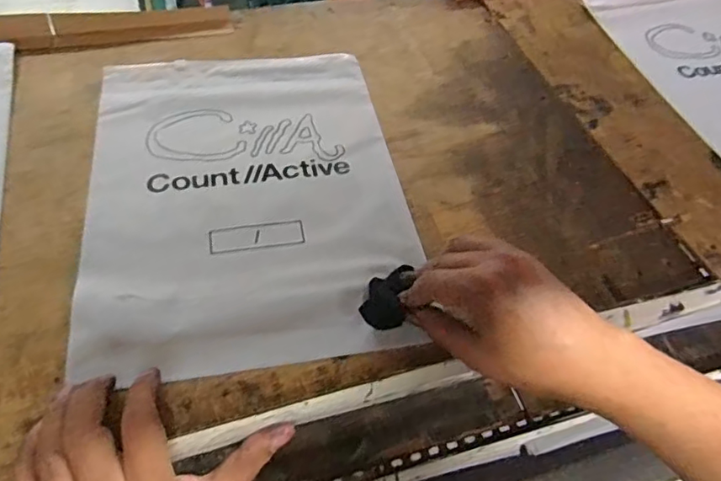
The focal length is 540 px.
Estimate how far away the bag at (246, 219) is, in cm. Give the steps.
Opposite edges: (79, 253), (424, 251)
Physical size ≈ 30.6 cm
Size in pixels = sqrt((424 - 79)^2 + (253 - 251)^2) = 345 px
Depth = focal length * physical size / size in pixels = 540 * 30.6 / 345 = 47.9 cm
